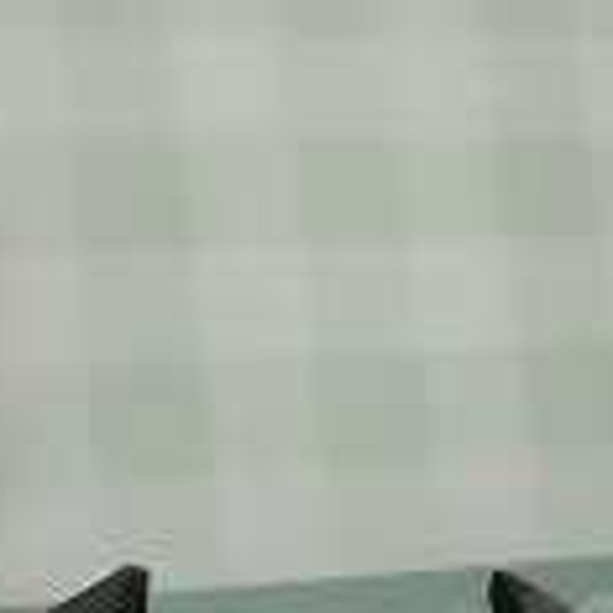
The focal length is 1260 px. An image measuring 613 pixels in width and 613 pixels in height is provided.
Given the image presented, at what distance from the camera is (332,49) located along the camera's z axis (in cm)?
47.4

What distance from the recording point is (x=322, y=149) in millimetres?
464

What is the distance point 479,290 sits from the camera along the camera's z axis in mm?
464

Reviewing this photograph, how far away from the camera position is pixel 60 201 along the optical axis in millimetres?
439

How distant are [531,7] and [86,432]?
0.236 metres

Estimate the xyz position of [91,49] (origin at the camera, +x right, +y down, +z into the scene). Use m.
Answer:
(-0.075, -0.090, 0.454)

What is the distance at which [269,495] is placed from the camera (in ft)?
1.412

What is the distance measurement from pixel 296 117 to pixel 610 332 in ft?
0.463

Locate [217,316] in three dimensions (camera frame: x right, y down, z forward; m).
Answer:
(-0.031, 0.004, 0.441)

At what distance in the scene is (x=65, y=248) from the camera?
43.6 cm

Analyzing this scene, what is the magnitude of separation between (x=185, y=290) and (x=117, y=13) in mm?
103

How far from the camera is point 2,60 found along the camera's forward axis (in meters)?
0.446

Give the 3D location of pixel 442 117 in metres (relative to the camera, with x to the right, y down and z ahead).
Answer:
(0.051, -0.070, 0.477)

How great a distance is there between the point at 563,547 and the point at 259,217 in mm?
161

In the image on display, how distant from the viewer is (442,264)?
0.463 m

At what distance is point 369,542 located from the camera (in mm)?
434

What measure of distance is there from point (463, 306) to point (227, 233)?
9.0cm

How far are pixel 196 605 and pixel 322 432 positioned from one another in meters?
0.074
